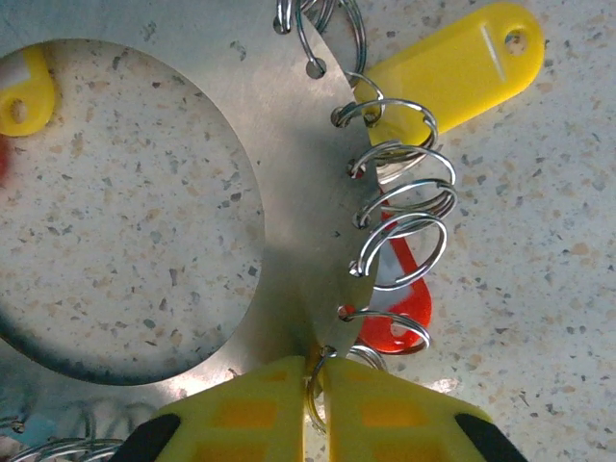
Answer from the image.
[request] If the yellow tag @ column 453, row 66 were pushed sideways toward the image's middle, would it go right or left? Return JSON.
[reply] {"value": "left"}
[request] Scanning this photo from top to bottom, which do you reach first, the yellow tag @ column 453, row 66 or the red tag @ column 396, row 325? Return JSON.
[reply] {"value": "the yellow tag"}
